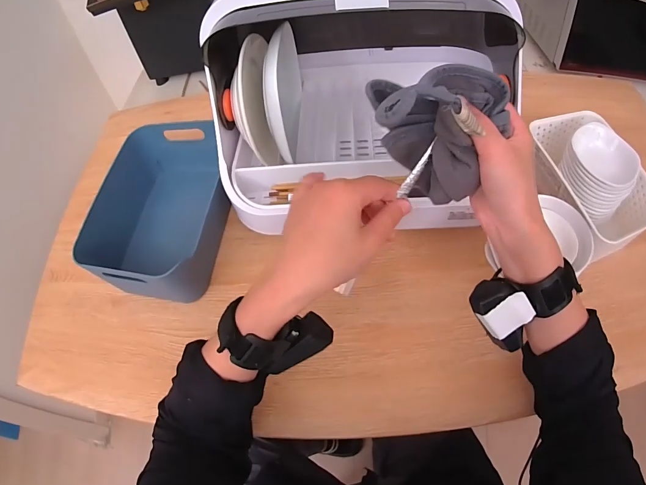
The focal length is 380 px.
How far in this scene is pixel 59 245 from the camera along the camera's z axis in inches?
21.30

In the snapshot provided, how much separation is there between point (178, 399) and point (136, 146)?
0.383 meters

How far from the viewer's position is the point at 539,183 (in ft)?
1.430

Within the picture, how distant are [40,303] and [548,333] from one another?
708mm

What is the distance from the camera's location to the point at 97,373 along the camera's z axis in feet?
1.385

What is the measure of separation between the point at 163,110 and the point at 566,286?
30.02 inches

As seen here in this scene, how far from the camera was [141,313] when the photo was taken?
0.463 m

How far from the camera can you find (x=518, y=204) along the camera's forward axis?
9.98 inches

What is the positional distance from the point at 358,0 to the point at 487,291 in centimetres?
27.9

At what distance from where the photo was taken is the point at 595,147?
1.233 feet

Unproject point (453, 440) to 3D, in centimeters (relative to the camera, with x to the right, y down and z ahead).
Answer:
(23.0, 35.5, 57.2)

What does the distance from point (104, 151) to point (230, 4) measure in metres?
0.478

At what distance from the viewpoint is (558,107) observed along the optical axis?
575 millimetres

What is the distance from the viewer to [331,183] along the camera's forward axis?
0.886 ft

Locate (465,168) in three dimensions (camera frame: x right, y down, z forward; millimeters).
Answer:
(112, -56, 275)

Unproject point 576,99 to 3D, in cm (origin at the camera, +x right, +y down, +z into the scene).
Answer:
(51.2, -27.6, 58.5)

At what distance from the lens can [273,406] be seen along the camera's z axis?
0.389m
